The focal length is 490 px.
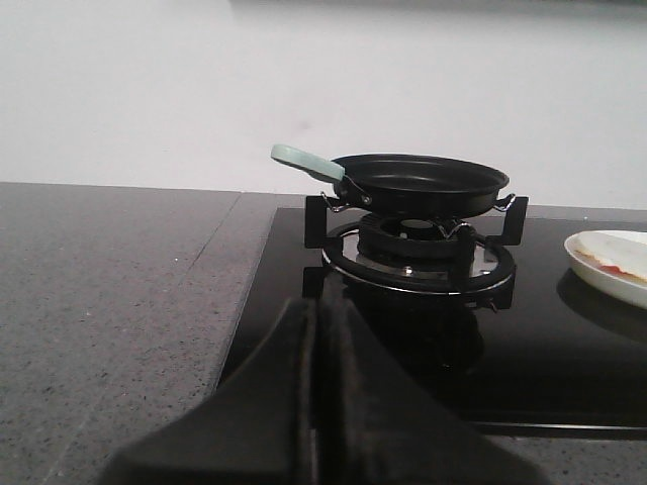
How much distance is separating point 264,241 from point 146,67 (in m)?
0.34

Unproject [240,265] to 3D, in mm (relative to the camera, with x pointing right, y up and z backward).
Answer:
(-78, -42, -458)

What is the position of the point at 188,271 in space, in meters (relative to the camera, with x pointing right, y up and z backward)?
(-0.120, -0.045, -0.440)

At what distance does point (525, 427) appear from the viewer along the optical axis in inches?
10.08

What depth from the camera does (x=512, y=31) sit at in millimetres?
674

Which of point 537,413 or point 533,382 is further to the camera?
point 533,382

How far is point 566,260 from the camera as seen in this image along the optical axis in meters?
0.50

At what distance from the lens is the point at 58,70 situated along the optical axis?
2.253 feet

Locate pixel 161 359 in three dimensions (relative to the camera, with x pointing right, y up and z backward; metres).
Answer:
(-0.100, -0.085, -0.305)

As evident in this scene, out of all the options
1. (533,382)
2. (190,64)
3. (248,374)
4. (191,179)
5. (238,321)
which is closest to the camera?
(248,374)

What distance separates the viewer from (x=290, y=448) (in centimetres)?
6.1

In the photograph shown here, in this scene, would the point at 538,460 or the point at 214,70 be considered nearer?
the point at 538,460

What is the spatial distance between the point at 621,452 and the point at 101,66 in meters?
0.71

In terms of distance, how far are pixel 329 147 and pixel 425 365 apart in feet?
1.52

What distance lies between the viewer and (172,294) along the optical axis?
393mm

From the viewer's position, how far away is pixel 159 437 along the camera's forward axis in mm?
62

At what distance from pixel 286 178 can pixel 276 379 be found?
662 mm

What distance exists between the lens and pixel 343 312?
11.1 centimetres

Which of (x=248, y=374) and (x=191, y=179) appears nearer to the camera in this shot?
(x=248, y=374)

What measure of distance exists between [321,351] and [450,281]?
311 millimetres

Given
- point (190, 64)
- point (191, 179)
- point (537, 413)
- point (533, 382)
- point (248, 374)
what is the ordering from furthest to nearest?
1. point (191, 179)
2. point (190, 64)
3. point (533, 382)
4. point (537, 413)
5. point (248, 374)

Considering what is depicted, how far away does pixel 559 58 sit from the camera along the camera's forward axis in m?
0.68

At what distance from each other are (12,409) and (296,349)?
235mm
